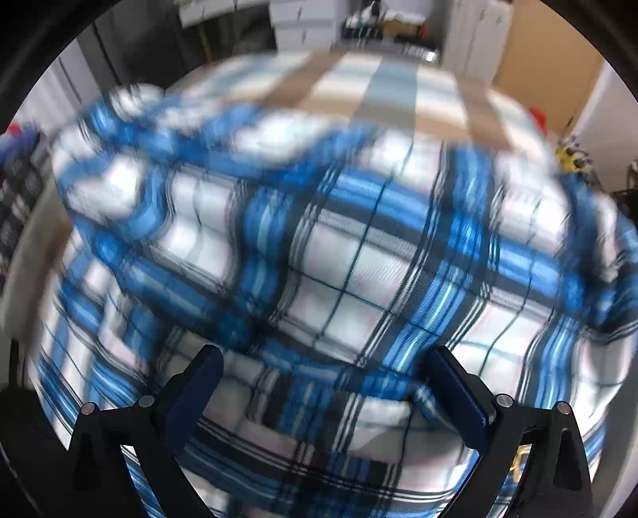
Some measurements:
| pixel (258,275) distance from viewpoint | 6.0 inches. |
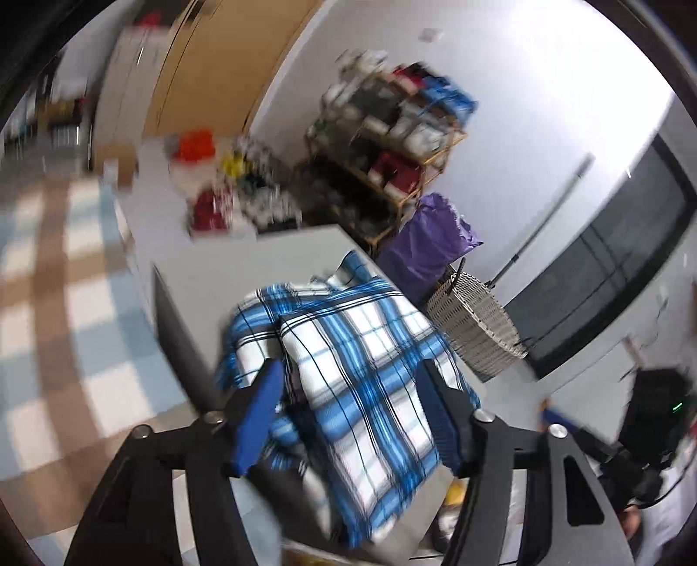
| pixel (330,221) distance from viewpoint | 49.7 inches. |
